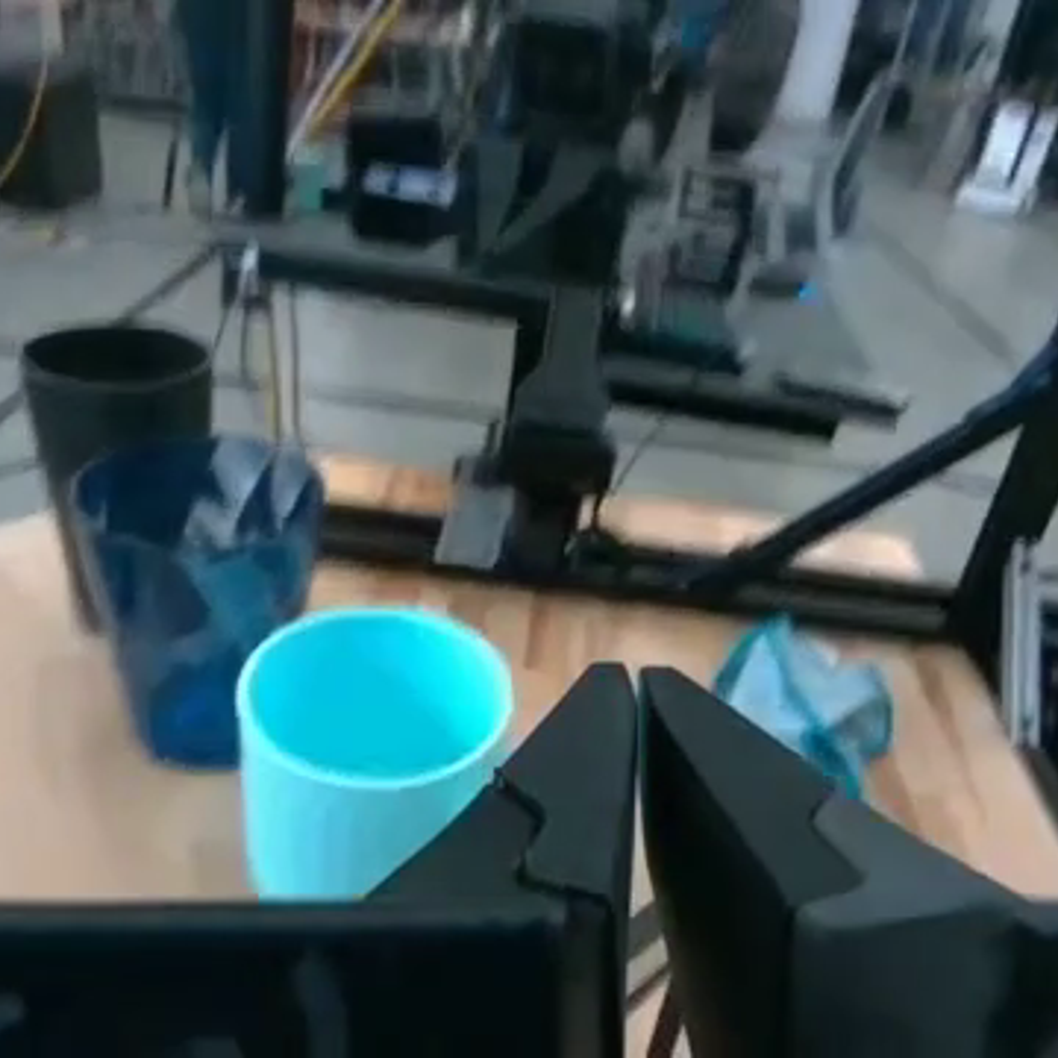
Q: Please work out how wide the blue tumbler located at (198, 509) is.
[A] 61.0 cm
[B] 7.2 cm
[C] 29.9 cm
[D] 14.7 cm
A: B
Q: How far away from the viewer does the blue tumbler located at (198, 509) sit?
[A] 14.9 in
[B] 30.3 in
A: A
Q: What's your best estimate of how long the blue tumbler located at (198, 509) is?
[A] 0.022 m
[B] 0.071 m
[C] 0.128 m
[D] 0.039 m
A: C
